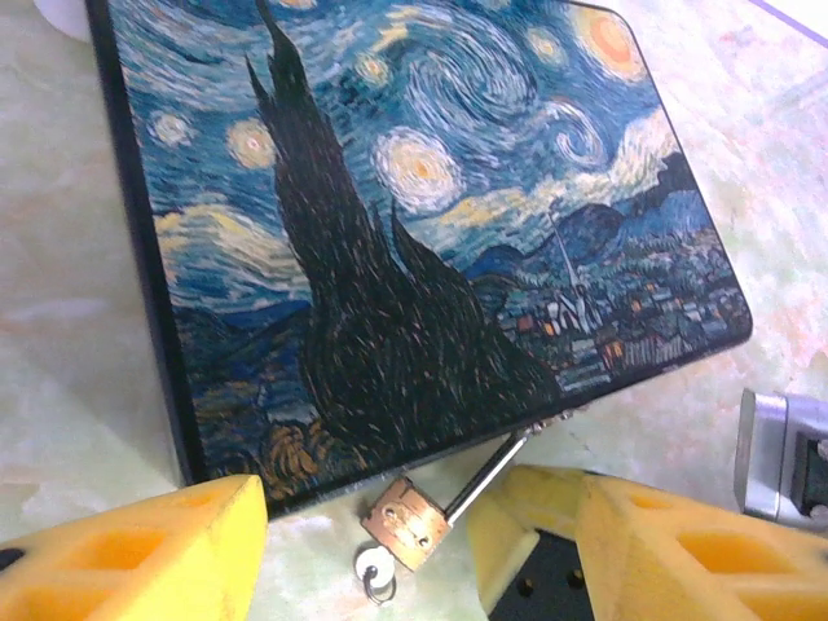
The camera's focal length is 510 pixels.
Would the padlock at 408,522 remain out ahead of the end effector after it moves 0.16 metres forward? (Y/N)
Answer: N
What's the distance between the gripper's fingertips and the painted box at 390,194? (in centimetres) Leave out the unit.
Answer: 9.7
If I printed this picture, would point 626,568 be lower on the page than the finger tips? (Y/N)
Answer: Y
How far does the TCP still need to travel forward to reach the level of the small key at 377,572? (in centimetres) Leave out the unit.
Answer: 6.1
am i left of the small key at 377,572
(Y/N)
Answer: N
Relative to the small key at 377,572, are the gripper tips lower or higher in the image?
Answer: higher
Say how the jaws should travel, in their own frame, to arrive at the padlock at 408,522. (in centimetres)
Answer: left 0.5, then down 10.8, then forward 7.3
